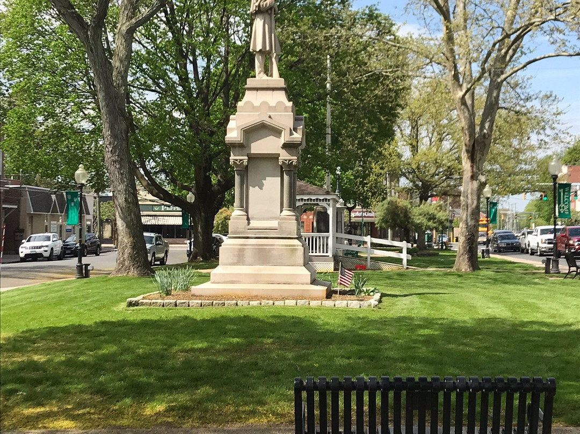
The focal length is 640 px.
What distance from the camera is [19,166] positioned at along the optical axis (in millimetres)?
25922

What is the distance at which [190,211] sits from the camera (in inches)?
1380

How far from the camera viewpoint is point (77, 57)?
27625 millimetres

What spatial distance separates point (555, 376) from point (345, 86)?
78.3 feet

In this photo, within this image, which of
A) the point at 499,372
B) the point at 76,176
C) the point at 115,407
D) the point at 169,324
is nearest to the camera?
the point at 115,407

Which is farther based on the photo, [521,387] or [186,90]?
[186,90]

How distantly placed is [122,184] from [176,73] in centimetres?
1133

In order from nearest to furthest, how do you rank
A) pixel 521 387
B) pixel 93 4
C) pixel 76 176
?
pixel 521 387 → pixel 76 176 → pixel 93 4

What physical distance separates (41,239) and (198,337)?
2798mm

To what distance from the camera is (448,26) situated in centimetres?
2278

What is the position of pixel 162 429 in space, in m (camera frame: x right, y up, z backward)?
(-1.16, -1.94, -5.85)

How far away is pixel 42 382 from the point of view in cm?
738

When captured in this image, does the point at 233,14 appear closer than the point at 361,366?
No

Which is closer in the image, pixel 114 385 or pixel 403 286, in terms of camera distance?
pixel 114 385

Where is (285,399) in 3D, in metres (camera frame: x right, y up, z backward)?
(-0.04, -1.94, -6.81)

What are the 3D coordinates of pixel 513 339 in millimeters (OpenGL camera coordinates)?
(3532, -1934, -10125)

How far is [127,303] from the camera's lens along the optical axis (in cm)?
1377

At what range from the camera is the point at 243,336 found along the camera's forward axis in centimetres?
1005

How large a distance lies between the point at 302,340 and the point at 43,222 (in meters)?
4.40

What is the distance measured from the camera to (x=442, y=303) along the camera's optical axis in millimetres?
14805

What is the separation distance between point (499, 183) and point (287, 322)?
147 ft

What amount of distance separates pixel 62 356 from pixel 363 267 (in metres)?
23.7

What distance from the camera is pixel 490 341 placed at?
984cm
